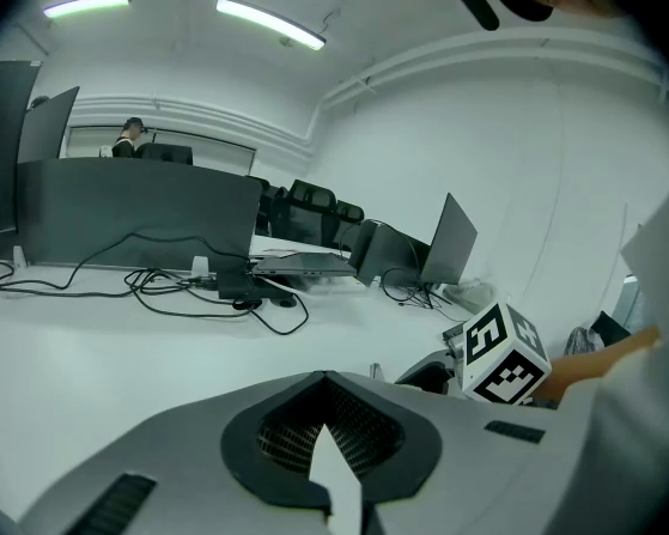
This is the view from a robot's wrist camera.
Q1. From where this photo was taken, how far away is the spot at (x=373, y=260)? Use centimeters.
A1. Approx. 68.9 centimeters

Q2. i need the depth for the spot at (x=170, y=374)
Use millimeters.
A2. Approx. 154 millimeters

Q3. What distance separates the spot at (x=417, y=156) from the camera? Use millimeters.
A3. Approx. 1644 millimeters

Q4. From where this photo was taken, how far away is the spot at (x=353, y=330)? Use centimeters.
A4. Approx. 40.3 centimeters

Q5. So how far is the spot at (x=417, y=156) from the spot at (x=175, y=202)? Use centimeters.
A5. Approx. 205.9 centimeters

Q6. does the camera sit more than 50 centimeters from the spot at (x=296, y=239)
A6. Yes

